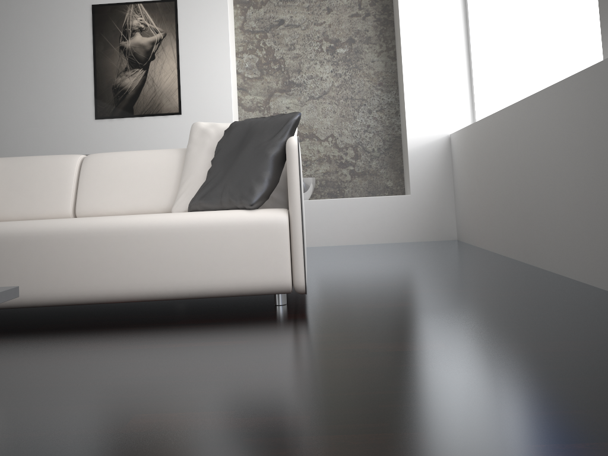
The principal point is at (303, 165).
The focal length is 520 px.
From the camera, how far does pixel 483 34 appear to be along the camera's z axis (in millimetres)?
4375

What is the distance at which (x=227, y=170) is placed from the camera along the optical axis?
227cm

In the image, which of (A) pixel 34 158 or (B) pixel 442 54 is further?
(B) pixel 442 54

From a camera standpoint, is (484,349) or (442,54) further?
(442,54)

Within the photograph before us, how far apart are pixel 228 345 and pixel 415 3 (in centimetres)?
364

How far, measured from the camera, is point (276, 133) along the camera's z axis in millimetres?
2161

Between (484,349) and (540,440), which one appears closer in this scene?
(540,440)

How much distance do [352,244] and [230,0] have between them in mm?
2369

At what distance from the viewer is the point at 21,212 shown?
2.53 meters

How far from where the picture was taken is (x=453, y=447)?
855 millimetres

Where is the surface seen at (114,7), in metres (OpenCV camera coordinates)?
(-1.64, -1.36, 4.51)

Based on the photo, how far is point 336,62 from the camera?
15.4ft

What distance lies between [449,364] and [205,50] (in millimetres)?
3715

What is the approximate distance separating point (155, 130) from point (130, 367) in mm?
3280

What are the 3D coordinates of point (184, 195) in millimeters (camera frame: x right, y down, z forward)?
(-565, 141, 2467)

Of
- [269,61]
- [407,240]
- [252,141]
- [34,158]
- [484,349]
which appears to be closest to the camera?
[484,349]

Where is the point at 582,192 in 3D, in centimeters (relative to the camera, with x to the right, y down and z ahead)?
(115, 11, 216)

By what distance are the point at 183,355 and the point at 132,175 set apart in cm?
134

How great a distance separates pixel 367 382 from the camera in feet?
3.85

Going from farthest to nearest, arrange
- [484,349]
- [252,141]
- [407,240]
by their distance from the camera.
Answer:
[407,240]
[252,141]
[484,349]

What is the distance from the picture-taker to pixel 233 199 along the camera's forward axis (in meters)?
2.12

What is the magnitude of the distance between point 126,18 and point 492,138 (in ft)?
10.4

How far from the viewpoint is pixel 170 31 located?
448cm
